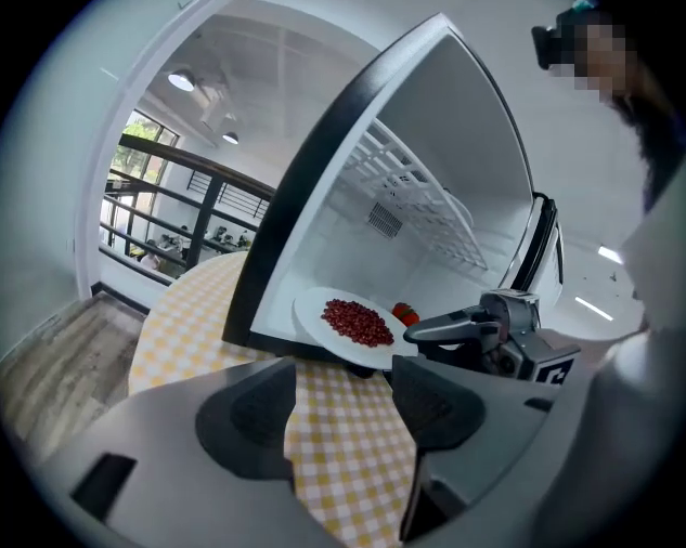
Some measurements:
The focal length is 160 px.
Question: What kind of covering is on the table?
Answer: A yellow and white checked tablecloth

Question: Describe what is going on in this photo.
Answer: A white plate of small dark red beans or seeds sits at the opening of a small white-lined appliance that looks like a mini fridge, with a robotic gripper beside it. The jaws of the gripper carrying the camera are in the foreground. Behind are a dark railing, windows and ceiling lights in a bright indoor space.

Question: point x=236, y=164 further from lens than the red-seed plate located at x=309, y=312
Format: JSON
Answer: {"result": true}

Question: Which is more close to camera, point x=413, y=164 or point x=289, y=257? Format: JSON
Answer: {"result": "point x=289, y=257"}

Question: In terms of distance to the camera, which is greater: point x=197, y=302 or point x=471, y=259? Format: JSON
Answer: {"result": "point x=471, y=259"}

